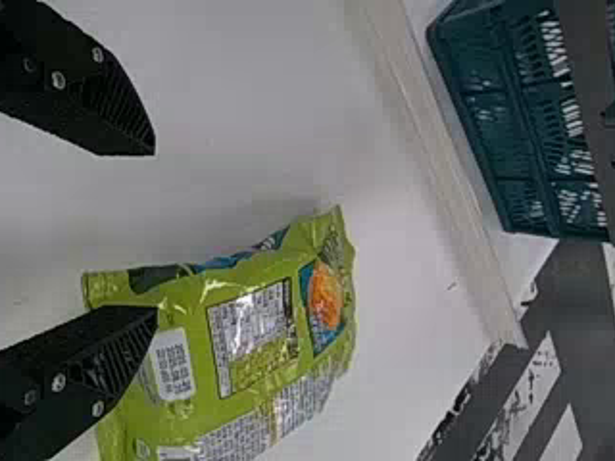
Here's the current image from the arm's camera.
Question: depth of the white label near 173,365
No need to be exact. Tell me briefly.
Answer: Along the camera's viewing axis, the white label near 173,365 is 24 cm out.

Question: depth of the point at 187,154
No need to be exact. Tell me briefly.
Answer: Along the camera's viewing axis, the point at 187,154 is 30 cm out.

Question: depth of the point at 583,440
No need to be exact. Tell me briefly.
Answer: Along the camera's viewing axis, the point at 583,440 is 307 cm out.

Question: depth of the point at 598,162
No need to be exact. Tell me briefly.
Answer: Along the camera's viewing axis, the point at 598,162 is 40 cm out.

